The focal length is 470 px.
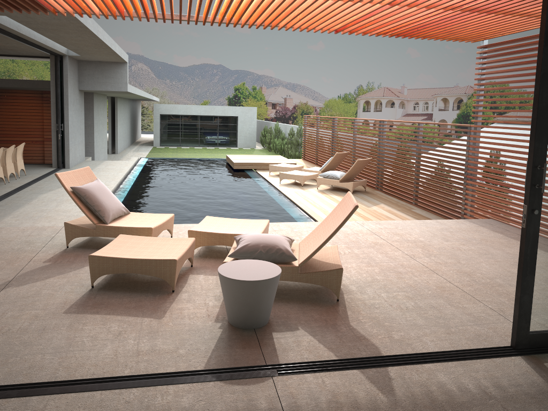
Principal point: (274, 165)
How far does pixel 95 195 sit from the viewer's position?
5.28 metres

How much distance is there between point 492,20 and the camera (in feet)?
19.7

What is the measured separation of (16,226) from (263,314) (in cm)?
543

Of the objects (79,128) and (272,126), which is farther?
(272,126)

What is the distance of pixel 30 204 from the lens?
8.81 meters

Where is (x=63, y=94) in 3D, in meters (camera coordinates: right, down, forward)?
(-6.05, -2.05, 13.62)

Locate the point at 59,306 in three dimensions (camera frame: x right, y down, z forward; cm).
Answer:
(-167, 110, 369)

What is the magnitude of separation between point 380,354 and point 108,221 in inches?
131

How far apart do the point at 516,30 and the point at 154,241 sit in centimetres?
556

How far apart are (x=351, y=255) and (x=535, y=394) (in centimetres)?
269

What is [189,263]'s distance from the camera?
484cm

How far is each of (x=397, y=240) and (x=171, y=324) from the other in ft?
11.2

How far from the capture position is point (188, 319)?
3548 millimetres

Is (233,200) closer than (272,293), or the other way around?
(272,293)

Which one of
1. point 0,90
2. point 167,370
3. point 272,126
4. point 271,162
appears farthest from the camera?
point 272,126

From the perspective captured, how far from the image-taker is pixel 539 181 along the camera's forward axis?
3065 millimetres

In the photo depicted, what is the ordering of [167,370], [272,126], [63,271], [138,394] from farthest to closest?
[272,126] > [63,271] > [167,370] > [138,394]

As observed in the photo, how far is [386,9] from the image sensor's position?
5.47 metres

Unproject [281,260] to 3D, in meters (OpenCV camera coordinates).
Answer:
(0.06, 0.80, 4.02)

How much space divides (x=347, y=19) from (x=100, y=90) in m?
11.4

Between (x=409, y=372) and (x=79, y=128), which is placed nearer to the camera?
(x=409, y=372)

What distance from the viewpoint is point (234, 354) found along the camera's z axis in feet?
10.0

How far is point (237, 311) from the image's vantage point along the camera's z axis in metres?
3.39
